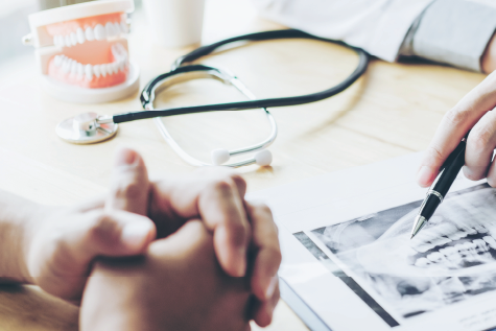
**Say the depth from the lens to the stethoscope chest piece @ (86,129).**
approximately 65.2 cm

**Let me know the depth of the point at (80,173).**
approximately 60.3 cm

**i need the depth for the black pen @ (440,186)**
approximately 57.7 cm

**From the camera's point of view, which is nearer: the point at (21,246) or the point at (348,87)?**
the point at (21,246)

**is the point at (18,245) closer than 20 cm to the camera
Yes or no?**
no

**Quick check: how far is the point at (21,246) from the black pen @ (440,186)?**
approximately 28.9 cm

